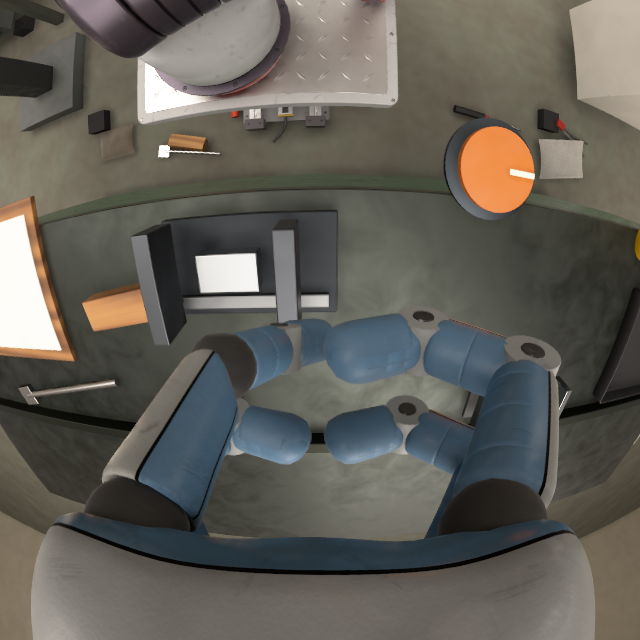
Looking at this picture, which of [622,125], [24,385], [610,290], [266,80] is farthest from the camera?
[622,125]

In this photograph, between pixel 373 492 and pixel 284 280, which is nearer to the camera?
pixel 284 280

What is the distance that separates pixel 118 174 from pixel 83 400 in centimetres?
103.4

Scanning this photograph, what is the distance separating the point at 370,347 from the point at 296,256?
236 mm

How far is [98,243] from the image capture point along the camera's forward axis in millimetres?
387

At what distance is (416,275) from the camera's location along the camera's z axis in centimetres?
41.6

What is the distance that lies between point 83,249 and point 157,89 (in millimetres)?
256

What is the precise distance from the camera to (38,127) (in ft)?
3.07

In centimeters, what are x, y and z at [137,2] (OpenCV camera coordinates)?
(-11.6, -20.1, 10.9)

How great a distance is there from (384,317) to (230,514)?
2.671 feet

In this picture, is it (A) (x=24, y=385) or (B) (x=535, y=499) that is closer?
(B) (x=535, y=499)

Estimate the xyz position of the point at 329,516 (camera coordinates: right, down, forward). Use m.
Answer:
(0.023, 0.478, 0.688)

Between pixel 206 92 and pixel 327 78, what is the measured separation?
0.15 m

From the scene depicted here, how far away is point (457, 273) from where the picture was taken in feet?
1.36

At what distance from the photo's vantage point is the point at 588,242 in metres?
0.38

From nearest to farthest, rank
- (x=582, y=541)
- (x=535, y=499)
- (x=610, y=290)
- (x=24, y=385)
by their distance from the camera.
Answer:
(x=535, y=499), (x=610, y=290), (x=24, y=385), (x=582, y=541)

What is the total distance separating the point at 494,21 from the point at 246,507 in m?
1.91

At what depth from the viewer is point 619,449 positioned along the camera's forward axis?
660 millimetres

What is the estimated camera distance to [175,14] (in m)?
0.14

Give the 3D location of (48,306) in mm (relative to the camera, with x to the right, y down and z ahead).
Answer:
(-465, -23, 418)

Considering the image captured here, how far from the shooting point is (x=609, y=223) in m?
0.37

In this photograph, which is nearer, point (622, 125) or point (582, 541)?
point (622, 125)

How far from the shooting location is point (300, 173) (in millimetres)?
1130
